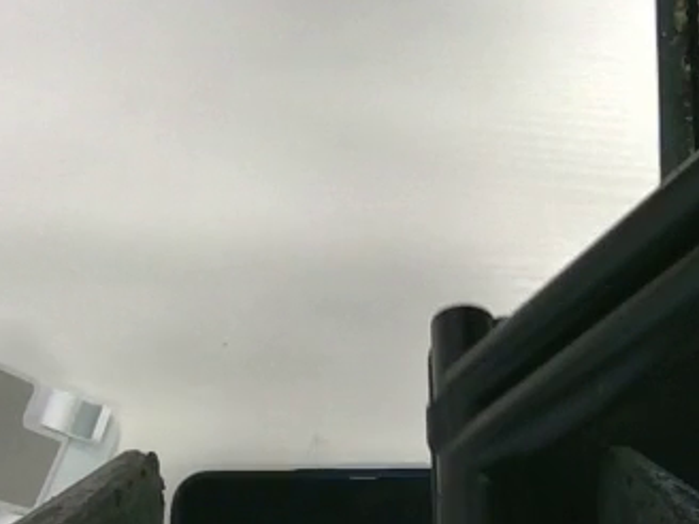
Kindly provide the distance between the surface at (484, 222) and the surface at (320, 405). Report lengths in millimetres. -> 106 millimetres
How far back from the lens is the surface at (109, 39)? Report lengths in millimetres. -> 434 millimetres
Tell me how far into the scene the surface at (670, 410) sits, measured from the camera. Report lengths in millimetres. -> 136 millimetres
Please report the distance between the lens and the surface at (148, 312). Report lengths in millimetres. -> 392 millimetres
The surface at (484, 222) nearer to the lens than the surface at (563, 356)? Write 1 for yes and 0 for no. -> 0
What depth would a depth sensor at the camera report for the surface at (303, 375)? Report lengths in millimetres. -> 380 millimetres
